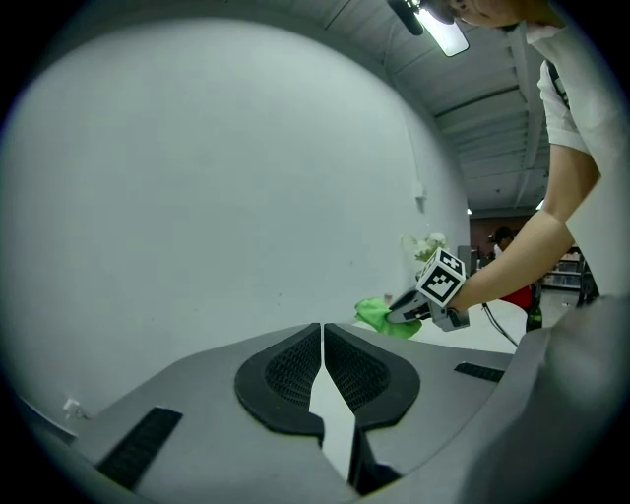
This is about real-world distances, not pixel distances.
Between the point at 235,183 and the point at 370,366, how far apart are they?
404mm

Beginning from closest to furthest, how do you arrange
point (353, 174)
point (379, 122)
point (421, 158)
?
point (353, 174)
point (379, 122)
point (421, 158)

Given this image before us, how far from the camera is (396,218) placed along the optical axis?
613mm

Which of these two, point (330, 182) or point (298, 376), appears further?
point (330, 182)

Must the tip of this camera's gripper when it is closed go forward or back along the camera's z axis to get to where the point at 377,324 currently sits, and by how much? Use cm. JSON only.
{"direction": "forward", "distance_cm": 22.1}

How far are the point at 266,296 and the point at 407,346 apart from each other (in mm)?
346

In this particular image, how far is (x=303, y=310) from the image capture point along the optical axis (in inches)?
15.95

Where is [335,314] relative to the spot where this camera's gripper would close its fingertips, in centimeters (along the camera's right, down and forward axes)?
(4.8, 15.0, 34.7)

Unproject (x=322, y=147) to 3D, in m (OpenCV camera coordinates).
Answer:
(0.015, -0.339, 0.424)

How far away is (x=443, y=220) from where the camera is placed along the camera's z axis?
3.119 feet

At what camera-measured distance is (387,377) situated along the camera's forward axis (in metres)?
0.050

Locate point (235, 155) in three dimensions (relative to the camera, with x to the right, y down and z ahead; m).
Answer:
(-0.205, -0.243, 0.307)

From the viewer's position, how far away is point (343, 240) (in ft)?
1.543

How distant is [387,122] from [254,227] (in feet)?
2.830

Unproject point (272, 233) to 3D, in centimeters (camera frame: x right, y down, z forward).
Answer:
(-11.4, -4.5, 36.3)

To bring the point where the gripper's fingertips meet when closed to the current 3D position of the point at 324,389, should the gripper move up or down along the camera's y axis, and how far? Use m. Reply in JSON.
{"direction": "down", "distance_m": 0.211}

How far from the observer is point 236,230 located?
32.2 centimetres

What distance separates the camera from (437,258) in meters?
0.220

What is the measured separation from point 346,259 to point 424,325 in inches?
14.75

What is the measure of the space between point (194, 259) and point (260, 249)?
155mm

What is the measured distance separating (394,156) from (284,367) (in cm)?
86.4

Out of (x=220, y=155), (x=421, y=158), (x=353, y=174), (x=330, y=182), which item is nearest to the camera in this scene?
(x=220, y=155)

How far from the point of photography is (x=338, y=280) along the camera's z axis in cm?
46.2

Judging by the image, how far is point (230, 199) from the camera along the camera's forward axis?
12.26 inches

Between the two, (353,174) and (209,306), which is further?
(353,174)

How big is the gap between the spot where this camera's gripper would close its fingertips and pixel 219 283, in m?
0.305

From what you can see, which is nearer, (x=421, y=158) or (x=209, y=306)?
(x=209, y=306)
